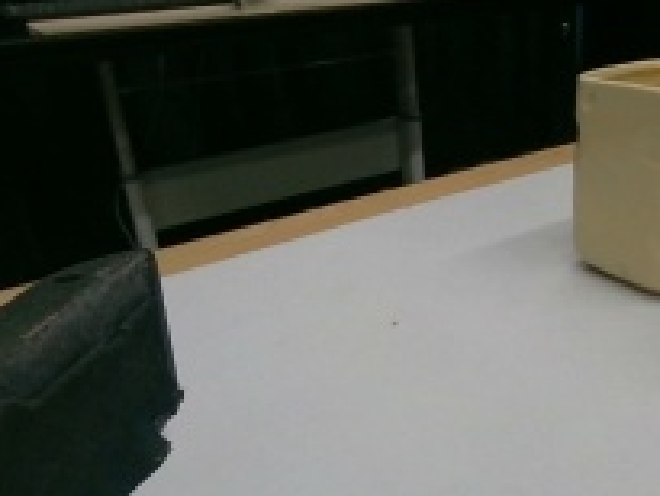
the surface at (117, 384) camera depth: 3.3 inches
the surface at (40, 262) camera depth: 67.4 inches
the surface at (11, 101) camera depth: 69.1 inches
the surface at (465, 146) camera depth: 103.9 inches
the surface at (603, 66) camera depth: 54.0 inches
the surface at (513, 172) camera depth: 24.8 inches
